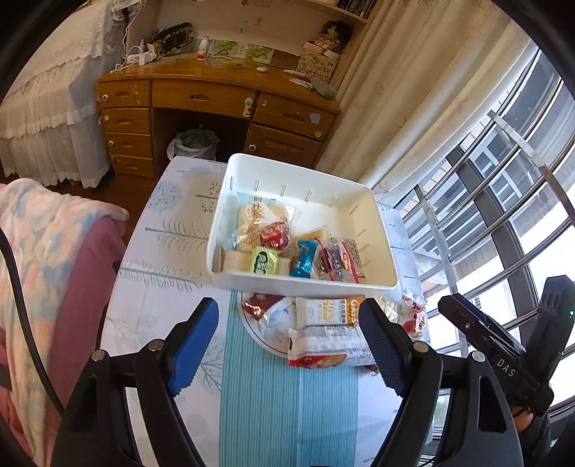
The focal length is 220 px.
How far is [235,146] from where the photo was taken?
1294 millimetres

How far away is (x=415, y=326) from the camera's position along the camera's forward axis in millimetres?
358

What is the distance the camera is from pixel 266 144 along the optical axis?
94.6 cm

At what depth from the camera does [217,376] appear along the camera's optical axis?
270 mm

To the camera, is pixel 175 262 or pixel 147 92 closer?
pixel 175 262

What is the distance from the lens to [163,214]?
37.8cm

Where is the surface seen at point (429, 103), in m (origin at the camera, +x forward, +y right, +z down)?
(0.311, 0.293, -0.287)

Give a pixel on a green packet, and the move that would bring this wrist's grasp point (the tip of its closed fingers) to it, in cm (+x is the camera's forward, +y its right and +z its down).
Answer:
(265, 261), offset (20.3, -3.1, -0.7)

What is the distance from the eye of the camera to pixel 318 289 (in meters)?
0.330

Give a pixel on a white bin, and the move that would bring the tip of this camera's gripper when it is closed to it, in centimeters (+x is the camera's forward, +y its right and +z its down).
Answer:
(252, 282), offset (17.2, -4.7, 1.9)

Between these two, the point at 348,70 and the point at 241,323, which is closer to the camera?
the point at 241,323

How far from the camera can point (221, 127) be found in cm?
121.9

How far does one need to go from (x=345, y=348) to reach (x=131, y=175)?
1414mm

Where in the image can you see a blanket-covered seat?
[47, 273]

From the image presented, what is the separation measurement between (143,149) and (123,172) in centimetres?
27.6

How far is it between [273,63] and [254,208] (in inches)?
45.79

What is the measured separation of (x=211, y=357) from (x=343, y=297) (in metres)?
0.239

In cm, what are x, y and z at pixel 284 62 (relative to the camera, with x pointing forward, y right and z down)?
(97.6, -0.9, -106.1)

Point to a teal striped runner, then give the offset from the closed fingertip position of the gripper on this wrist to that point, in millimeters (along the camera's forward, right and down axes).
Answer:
(288, 406), offset (142, 3, 214)

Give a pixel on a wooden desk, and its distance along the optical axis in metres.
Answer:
(216, 104), 0.766 metres

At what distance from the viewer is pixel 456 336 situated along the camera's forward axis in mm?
409

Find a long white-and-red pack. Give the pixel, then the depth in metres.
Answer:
(325, 347), 0.291 metres

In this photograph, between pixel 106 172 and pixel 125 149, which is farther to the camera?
pixel 106 172
